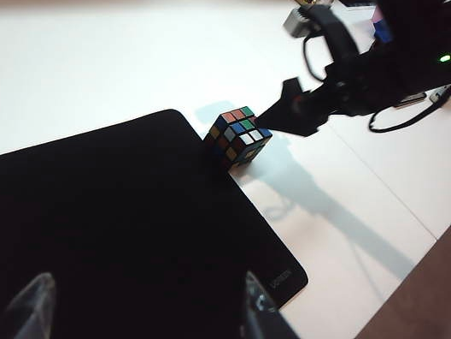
Measured against the claw, the cube seen at 233,139 lies right.
The fingertips would draw even with the cube seen at 233,139 after a forward move of 37.0 centimeters.
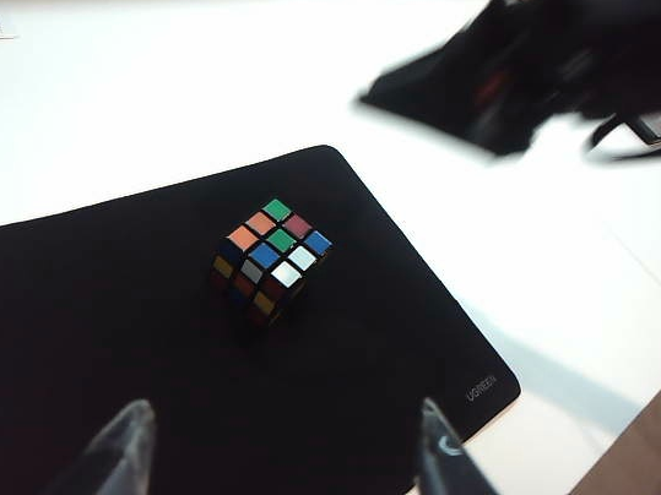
Measured against the claw, the cube seen at 263,261 lies left.
The fingertips would draw even with the cube seen at 263,261 after a forward move of 24.0 centimeters.
